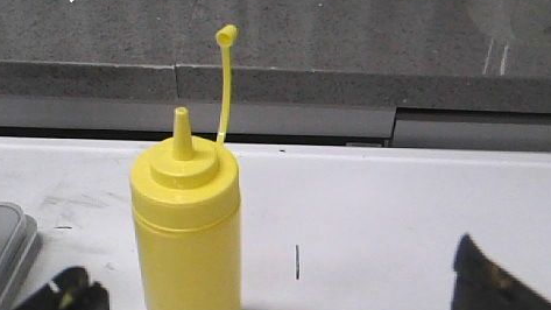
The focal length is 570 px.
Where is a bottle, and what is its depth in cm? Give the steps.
Location: (186, 176)
Edge pixels: (133, 206), (239, 203)
Apparent size = sqrt((239 - 133)^2 + (206 - 203)^2) = 106 px
Physical size: about 5.8 cm
Depth = focal length * physical size / apparent size = 570 * 5.8 / 106 = 31.2 cm
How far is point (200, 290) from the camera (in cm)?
33.4
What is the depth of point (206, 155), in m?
0.312
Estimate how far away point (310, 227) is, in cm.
51.3
